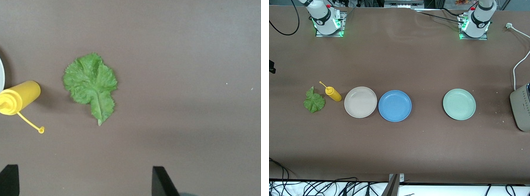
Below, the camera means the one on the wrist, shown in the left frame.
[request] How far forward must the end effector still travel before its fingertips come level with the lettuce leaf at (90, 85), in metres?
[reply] ~0.369 m
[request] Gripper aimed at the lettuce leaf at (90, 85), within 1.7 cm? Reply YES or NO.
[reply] NO
